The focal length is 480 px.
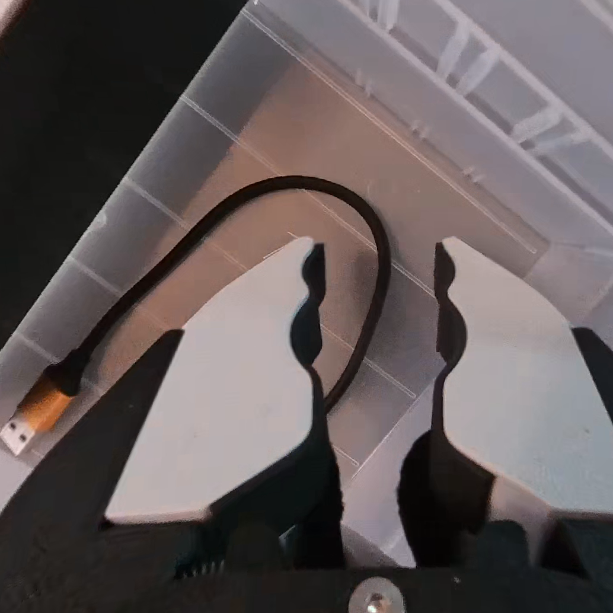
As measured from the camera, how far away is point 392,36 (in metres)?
0.11

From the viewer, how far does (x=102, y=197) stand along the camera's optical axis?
17.1 cm

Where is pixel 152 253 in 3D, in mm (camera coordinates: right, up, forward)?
(-52, 19, 178)

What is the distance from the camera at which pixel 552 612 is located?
4.7 centimetres

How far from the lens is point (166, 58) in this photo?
0.14 meters

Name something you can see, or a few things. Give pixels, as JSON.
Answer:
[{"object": "clear plastic bin", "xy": [428, 56]}, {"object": "short black braided usb cable", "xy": [240, 196]}]

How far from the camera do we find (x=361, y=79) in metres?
0.15

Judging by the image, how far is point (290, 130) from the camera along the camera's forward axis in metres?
0.16

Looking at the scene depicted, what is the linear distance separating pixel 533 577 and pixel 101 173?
0.16 meters

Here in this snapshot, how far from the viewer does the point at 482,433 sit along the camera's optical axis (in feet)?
0.23

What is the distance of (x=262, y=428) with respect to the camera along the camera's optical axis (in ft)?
0.25

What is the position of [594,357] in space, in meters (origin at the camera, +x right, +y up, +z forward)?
(0.052, -0.009, 0.079)
